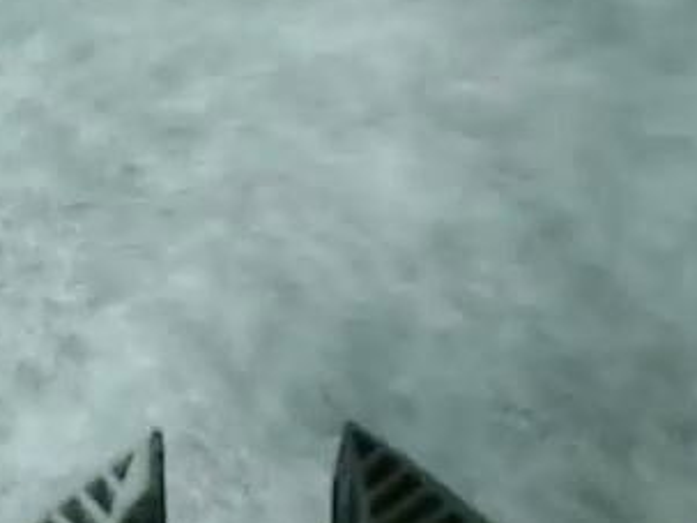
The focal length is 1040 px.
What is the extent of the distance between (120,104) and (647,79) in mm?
88

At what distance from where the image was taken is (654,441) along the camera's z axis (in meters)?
0.173

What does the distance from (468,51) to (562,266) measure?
0.039 m

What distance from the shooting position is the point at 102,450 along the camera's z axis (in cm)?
16.0

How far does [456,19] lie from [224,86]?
0.041 metres

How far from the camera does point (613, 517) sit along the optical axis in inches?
6.69

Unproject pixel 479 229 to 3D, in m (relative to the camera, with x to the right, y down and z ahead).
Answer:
(0.021, -0.005, 0.174)

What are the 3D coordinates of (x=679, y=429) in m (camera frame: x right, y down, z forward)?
(0.053, 0.027, 0.174)

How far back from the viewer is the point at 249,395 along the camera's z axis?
6.49 inches

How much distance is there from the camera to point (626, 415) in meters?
0.173

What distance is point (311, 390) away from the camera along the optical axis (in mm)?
166

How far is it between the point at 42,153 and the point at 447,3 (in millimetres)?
71

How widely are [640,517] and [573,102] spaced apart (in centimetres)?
6.8

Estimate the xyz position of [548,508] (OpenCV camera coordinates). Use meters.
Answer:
(0.032, 0.039, 0.169)

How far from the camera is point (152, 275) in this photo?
16.5 cm

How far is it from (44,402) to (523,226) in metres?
0.082

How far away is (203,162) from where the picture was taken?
0.169 m

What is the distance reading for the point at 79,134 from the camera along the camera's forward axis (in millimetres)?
166
